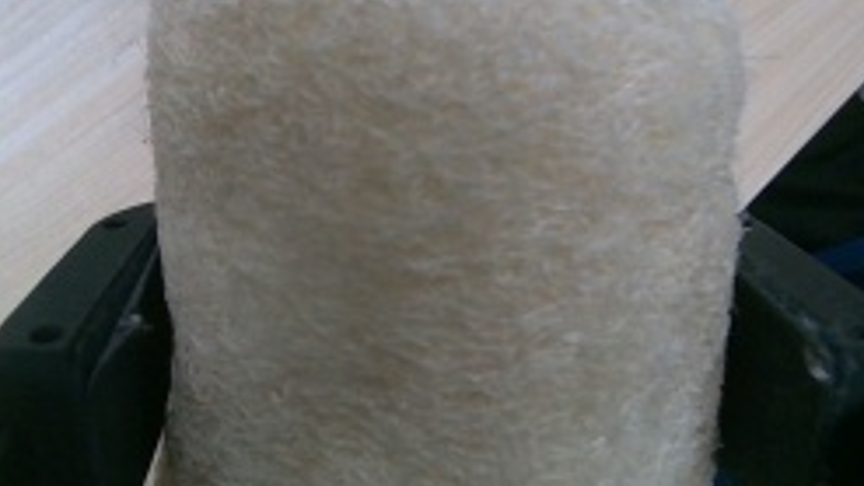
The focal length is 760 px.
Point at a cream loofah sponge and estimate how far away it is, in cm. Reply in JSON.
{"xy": [445, 113], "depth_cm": 6.2}
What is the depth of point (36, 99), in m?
0.228
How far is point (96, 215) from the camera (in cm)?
23.6
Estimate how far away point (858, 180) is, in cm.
43.7
